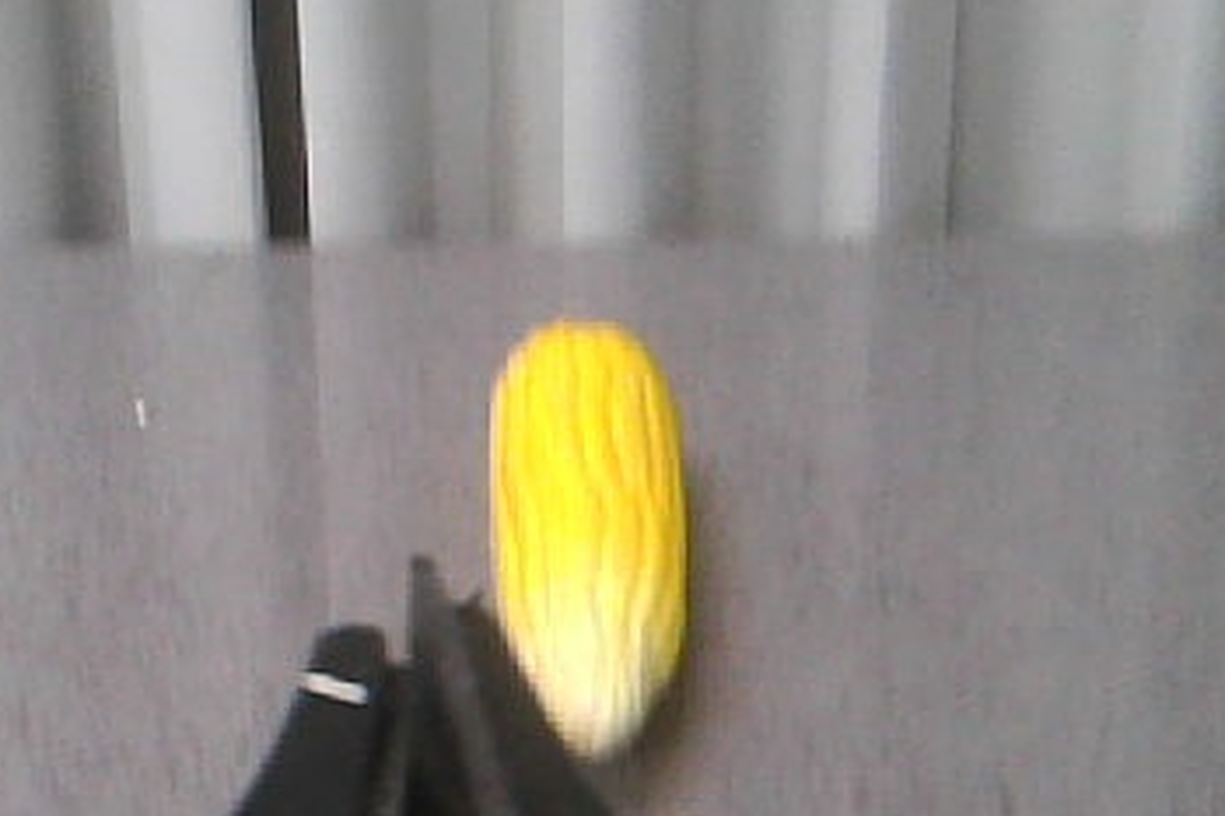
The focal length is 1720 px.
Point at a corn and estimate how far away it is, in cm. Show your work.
Location: (586, 432)
Edges: (494, 544), (683, 535)
Span in the image = √((683 - 494)² + (544 - 535)²) = 189 px
Real span ≈ 4.4 cm
Distance from the camera = focal length · real span / span in the image = 1720 · 4.4 / 189 = 40.0 cm
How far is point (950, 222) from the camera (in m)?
0.745
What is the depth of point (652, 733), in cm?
38.4
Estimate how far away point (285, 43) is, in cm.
76.7
